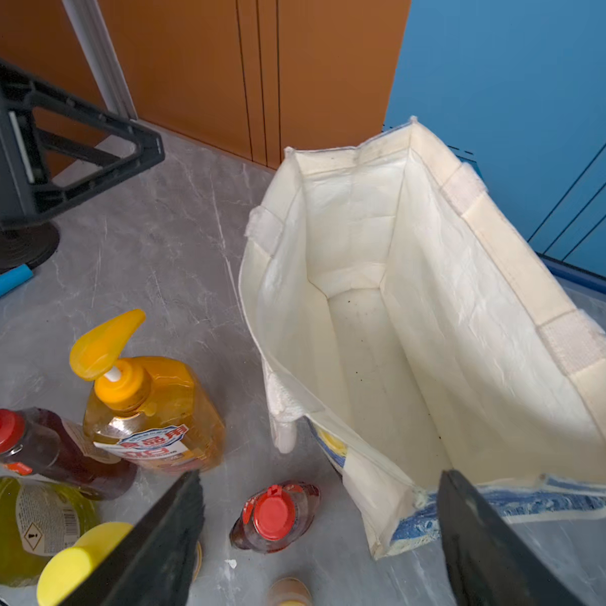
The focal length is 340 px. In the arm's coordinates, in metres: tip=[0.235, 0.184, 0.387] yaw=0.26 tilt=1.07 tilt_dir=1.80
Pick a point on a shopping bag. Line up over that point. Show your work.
Shopping bag: pixel (369, 219)
Spot straight below the gripper: (306, 528)
Offset right in the image ≈ 0.076 m
Offset up in the image ≈ 0.336 m
Image right, in the arm's axes = (cos(yaw), sin(yaw)) = (cos(0.26), sin(0.26)) = (0.966, 0.257)
Image up, in the arm's axes = (-sin(yaw), cos(yaw)) = (-0.257, 0.966)
Move = offset right × image right + offset up × image up = 0.076 × (0.966, 0.257) + 0.336 × (-0.257, 0.966) = (-0.013, 0.344) m
New position = tip + move = (0.235, 0.184) + (-0.013, 0.344) = (0.222, 0.528) m
Length of the move = √((-0.013)² + 0.344²) = 0.344 m
Lined up before the move (within 0.02 m)? 0.344 ≥ 0.02, so no
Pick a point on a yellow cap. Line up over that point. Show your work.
Yellow cap: pixel (76, 560)
Spot straight below the gripper: (306, 528)
Offset right in the image ≈ -0.131 m
Offset up in the image ≈ -0.019 m
Image right, in the arm's axes = (cos(yaw), sin(yaw)) = (cos(0.26), sin(0.26)) = (0.966, 0.257)
Image up, in the arm's axes = (-sin(yaw), cos(yaw)) = (-0.257, 0.966)
Move = offset right × image right + offset up × image up = -0.131 × (0.966, 0.257) + (-0.019) × (-0.257, 0.966) = (-0.122, -0.052) m
New position = tip + move = (0.235, 0.184) + (-0.122, -0.052) = (0.113, 0.132) m
Length of the move = √((-0.122)² + (-0.052)²) = 0.133 m
Lined up before the move (within 0.02 m)? 0.133 ≥ 0.02, so no
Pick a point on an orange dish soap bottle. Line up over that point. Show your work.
Orange dish soap bottle: pixel (154, 421)
Spot straight below the gripper: (306, 528)
Offset right in the image ≈ -0.129 m
Offset up in the image ≈ 0.067 m
Image right, in the arm's axes = (cos(yaw), sin(yaw)) = (cos(0.26), sin(0.26)) = (0.966, 0.257)
Image up, in the arm's axes = (-sin(yaw), cos(yaw)) = (-0.257, 0.966)
Move = offset right × image right + offset up × image up = -0.129 × (0.966, 0.257) + 0.067 × (-0.257, 0.966) = (-0.142, 0.032) m
New position = tip + move = (0.235, 0.184) + (-0.142, 0.032) = (0.093, 0.216) m
Length of the move = √((-0.142)² + 0.032²) = 0.146 m
Lined up before the move (within 0.02 m)? 0.146 ≥ 0.02, so no
